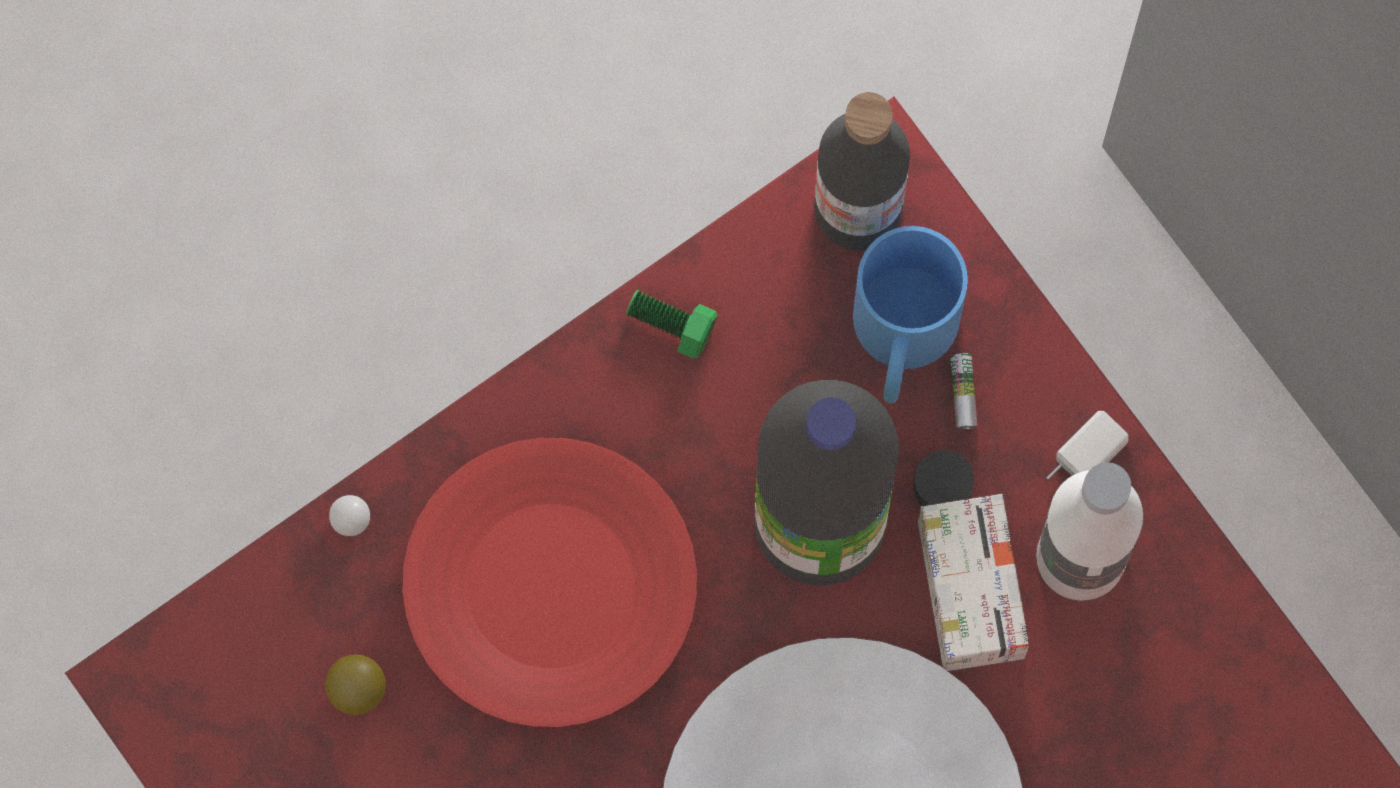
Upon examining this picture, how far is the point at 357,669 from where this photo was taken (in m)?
3.465

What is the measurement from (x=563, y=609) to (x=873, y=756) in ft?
0.750

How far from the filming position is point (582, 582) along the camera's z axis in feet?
11.524

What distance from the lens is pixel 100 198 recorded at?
14.046 ft

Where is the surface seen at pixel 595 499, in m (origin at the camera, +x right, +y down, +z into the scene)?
(-0.070, 0.071, 3.521)

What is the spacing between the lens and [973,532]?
3.471 m

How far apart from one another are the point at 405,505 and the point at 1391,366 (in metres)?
0.815

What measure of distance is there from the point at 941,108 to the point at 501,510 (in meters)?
0.899

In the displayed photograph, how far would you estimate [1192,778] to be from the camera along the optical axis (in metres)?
3.487

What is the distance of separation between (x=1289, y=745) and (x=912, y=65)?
981 mm

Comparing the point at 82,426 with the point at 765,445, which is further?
the point at 82,426

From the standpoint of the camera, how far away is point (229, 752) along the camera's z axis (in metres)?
3.491

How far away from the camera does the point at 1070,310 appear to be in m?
4.260

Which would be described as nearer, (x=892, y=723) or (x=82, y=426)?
(x=892, y=723)

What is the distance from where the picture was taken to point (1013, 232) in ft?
14.025

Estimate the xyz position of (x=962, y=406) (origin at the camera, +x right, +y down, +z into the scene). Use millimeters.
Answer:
(176, 8, 3529)
